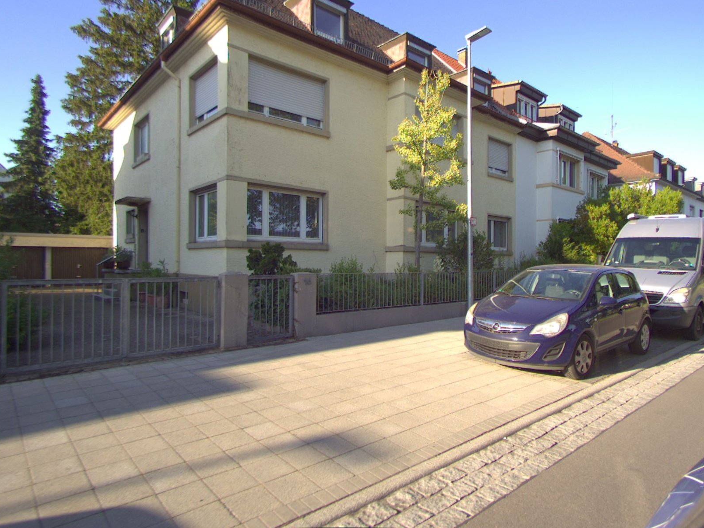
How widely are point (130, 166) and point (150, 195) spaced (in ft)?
9.54

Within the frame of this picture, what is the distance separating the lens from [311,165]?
11744 millimetres

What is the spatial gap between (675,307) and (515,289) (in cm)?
412

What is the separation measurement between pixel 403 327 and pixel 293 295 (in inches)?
98.1

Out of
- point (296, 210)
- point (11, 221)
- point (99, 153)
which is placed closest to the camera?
point (296, 210)

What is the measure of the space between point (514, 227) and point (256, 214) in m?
12.0

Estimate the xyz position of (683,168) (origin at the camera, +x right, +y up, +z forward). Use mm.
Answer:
(30084, 8326, 39853)

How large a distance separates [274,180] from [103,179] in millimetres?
21342

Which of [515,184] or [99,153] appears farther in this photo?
[99,153]

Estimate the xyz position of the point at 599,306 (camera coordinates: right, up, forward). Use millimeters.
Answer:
(3480, -581, 6184)

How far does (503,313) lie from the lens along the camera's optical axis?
19.8 ft

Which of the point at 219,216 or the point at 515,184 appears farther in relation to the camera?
the point at 515,184

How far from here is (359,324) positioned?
29.0 ft

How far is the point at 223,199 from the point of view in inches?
406

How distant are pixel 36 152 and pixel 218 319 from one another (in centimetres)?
4027

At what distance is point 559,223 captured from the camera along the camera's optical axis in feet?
61.3

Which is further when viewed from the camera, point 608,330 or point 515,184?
point 515,184

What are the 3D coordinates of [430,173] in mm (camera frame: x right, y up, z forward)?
(2227, 2480, 12408)

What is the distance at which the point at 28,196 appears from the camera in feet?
119

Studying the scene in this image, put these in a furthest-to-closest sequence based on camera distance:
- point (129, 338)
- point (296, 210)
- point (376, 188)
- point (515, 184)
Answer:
point (515, 184)
point (376, 188)
point (296, 210)
point (129, 338)

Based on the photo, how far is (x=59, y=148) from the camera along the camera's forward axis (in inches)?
1236

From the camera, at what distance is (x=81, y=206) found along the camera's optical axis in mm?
32759

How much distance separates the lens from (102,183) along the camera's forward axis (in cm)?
2941
